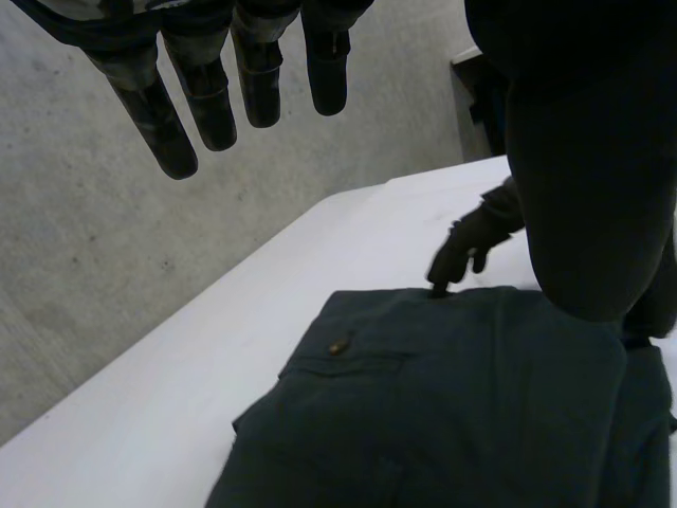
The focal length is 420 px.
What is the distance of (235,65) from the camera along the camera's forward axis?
81.3 cm

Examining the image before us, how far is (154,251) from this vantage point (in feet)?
2.22

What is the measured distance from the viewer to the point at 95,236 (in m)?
0.61

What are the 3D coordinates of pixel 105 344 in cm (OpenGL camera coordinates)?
(-34.6, -12.8, -60.9)

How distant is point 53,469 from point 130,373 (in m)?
0.14

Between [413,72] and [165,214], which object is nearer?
[165,214]

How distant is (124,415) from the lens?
45.3 centimetres

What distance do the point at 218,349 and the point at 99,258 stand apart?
10.20 inches

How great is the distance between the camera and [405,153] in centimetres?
132.7

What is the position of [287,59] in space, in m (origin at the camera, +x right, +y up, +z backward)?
(-0.118, 0.446, -0.931)

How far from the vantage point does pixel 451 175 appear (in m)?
0.76

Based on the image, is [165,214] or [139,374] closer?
[139,374]

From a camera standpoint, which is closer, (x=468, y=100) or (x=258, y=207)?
(x=258, y=207)

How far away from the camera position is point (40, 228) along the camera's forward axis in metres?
0.56

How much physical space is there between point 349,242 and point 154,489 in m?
0.42

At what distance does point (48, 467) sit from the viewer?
42.3 cm

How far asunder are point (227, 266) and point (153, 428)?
0.40 m
